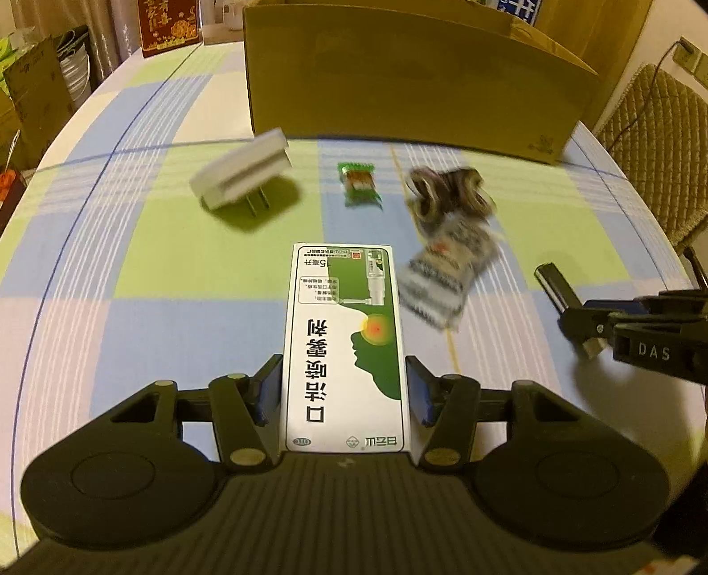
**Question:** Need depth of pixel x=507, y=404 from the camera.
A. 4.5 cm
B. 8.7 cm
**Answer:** B

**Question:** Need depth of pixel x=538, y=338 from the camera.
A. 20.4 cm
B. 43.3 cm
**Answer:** A

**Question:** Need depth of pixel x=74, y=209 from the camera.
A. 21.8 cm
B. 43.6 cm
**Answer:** A

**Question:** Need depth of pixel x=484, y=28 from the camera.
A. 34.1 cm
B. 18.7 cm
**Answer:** A

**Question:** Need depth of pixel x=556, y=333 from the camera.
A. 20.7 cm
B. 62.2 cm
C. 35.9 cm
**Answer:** A

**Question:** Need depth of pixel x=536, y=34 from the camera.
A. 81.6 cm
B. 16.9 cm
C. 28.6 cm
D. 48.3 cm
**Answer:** C

